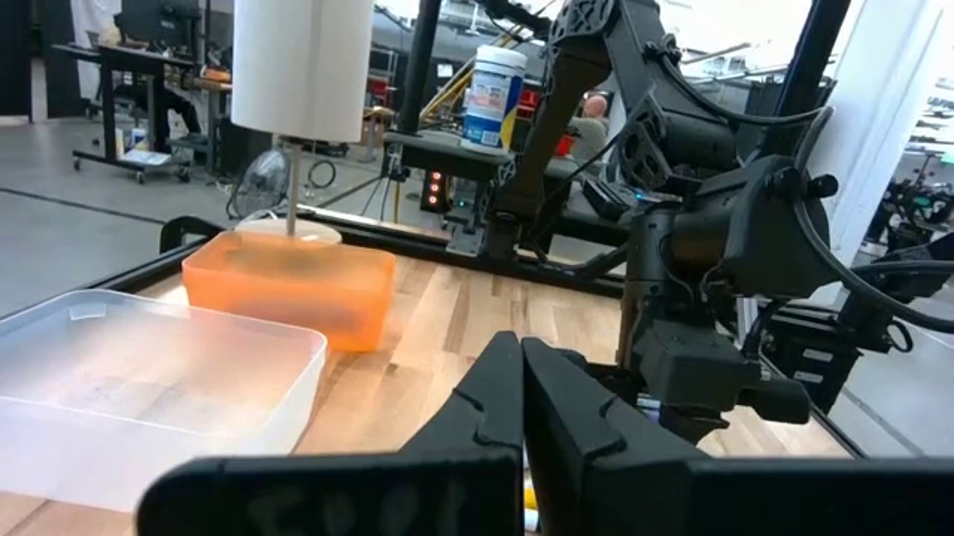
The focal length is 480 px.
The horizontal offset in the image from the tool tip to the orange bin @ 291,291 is 17.5 cm left.
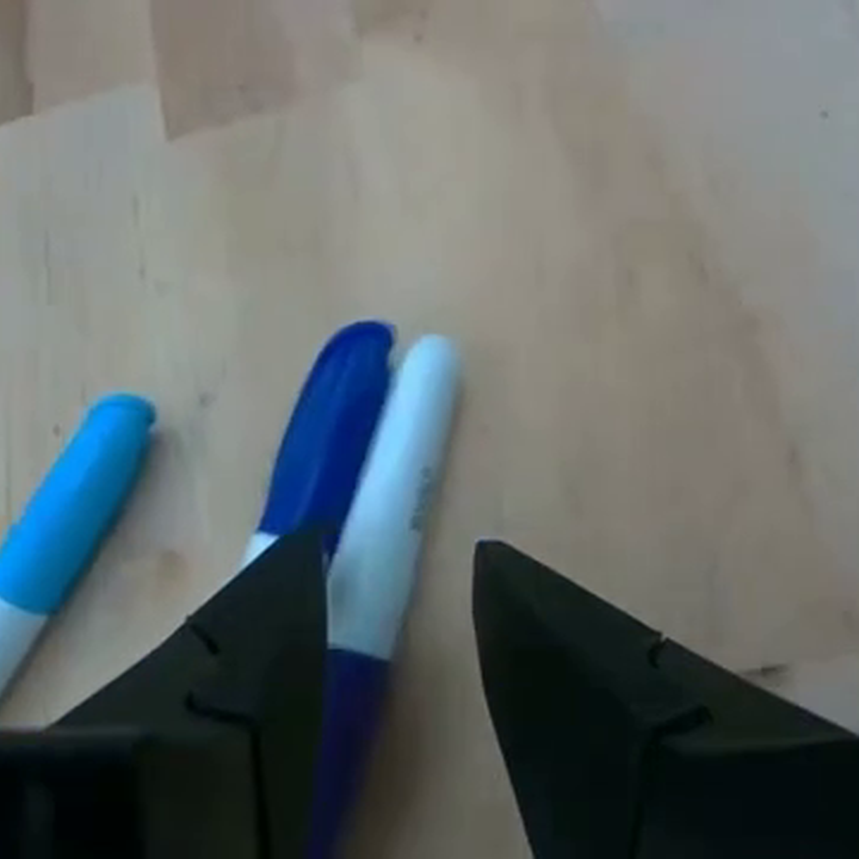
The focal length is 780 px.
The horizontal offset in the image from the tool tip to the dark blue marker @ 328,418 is 1.0 cm left.
